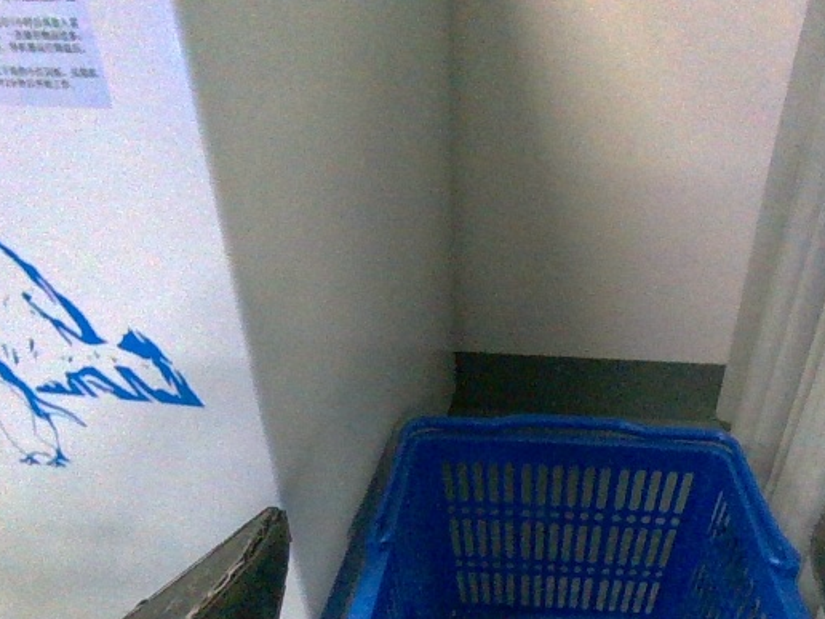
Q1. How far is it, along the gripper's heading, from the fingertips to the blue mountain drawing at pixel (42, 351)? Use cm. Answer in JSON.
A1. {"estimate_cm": 22}

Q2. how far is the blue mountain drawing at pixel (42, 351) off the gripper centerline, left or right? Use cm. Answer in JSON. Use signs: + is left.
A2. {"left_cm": 25}

